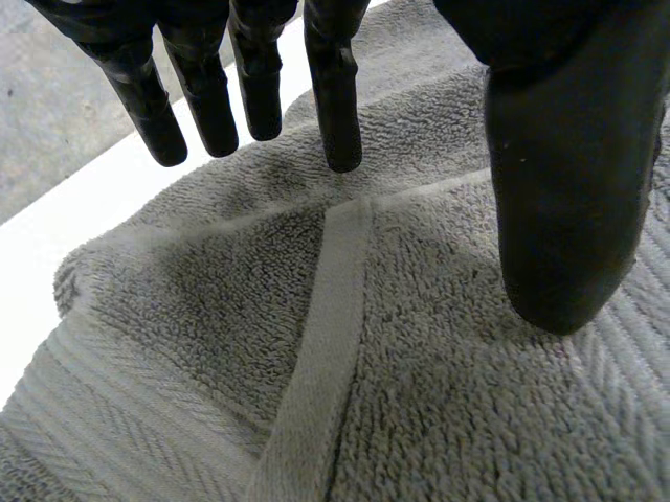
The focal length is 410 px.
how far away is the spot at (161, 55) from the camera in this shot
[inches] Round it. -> 20 in
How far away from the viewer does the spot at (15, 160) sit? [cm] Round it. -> 46 cm
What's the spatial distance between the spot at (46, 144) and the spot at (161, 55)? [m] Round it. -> 0.18 m
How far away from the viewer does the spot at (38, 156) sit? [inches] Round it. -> 19 in
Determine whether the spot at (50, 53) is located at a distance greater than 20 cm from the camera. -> Yes
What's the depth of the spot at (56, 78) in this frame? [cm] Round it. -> 46 cm
